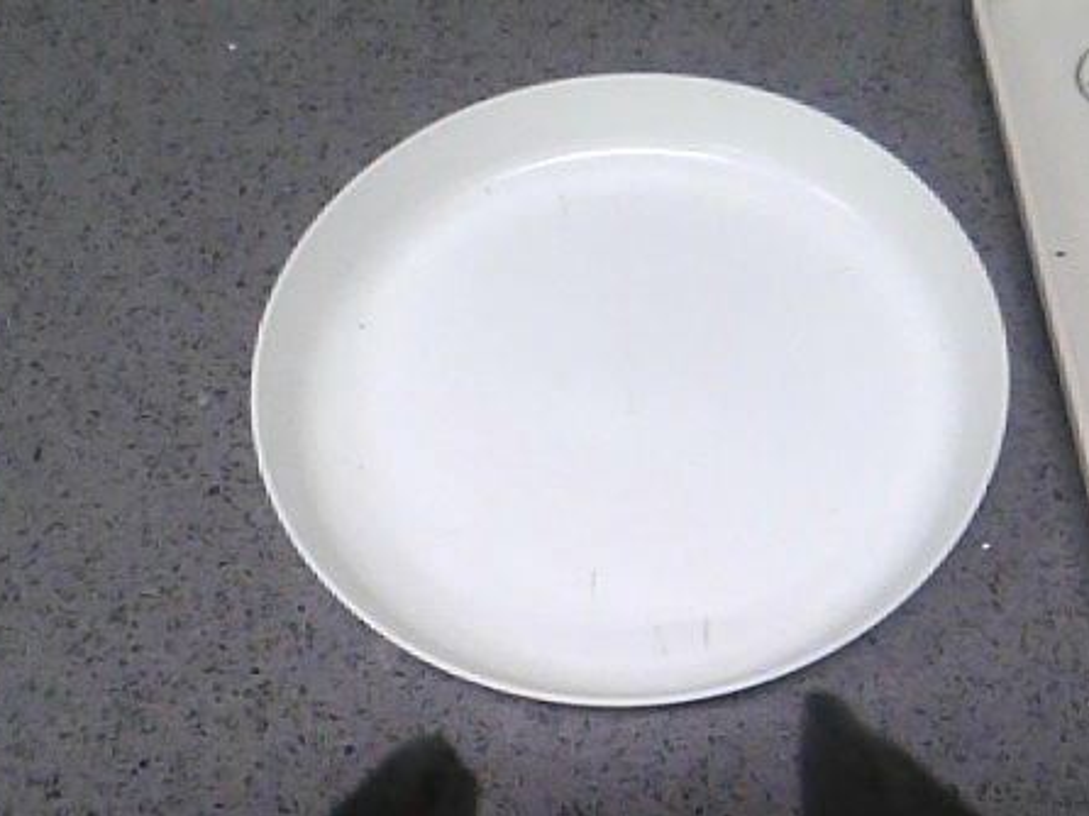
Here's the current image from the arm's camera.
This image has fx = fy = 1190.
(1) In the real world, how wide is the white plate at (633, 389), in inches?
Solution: 7.2 inches.
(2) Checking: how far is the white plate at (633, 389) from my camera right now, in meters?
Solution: 0.311 meters.
